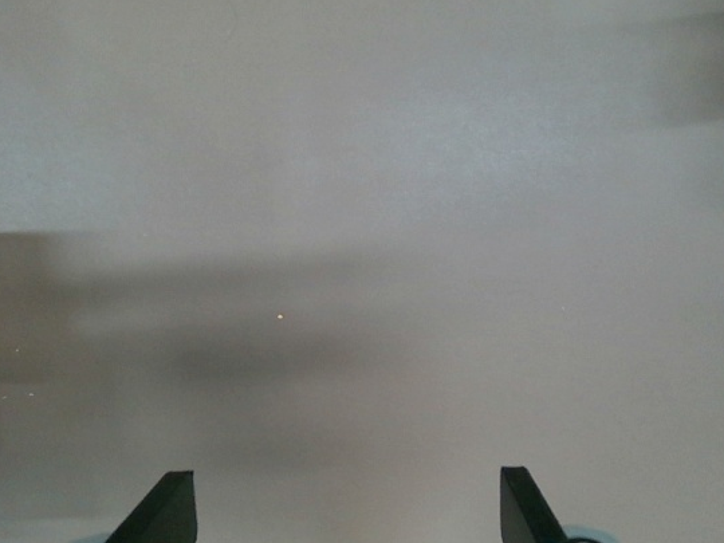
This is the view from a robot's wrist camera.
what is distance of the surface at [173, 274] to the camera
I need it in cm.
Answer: The camera is 59.0cm from the surface at [173, 274].
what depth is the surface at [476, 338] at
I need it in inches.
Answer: Its depth is about 22.6in.
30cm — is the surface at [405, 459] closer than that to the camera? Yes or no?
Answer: no
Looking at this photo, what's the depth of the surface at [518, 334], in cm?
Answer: Its depth is about 57.1cm.
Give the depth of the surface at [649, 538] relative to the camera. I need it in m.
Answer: 0.596m.
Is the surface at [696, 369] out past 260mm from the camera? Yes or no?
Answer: yes
